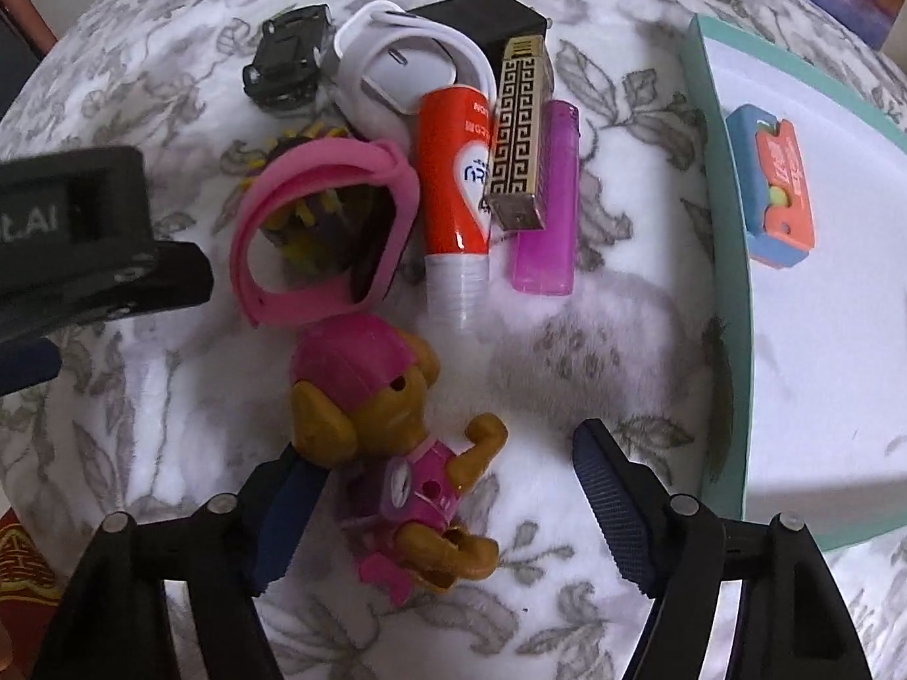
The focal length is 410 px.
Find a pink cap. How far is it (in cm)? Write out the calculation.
Location: (352, 356)
Endpoints: (311, 382), (389, 325)
Size in pixels = √((389 - 311)² + (382 - 325)²) = 97 px
Physical size ≈ 2.4 cm
Depth = focal length × physical size / size in pixels = 410 × 2.4 / 97 = 10.1 cm
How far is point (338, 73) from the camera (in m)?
0.105
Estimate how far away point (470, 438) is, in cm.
11.2
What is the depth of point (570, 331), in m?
0.125
